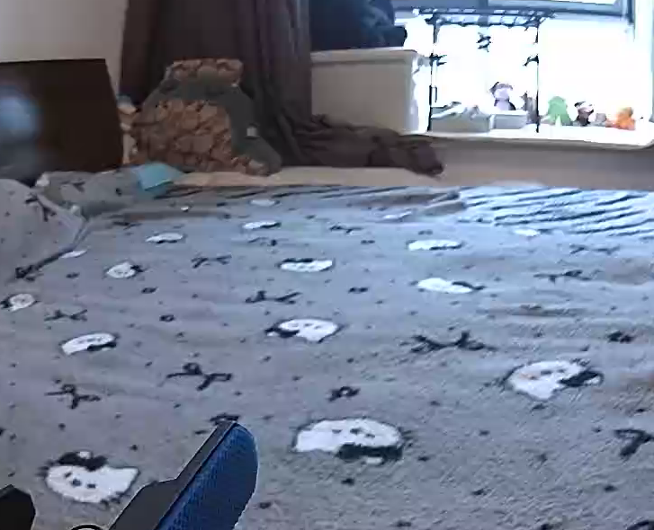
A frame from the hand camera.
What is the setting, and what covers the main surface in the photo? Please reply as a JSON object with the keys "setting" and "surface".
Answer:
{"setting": "bedroom", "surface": "grey patterned blanket"}
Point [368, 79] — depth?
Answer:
1.92 m or so.
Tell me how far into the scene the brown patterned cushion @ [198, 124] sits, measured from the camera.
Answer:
Close to 1.89 m.
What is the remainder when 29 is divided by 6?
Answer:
Five
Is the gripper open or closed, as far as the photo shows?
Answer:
Unclear; it is only partly visible
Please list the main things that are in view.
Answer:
Bed, patterned blanket, cushion, curtain, window, small toys
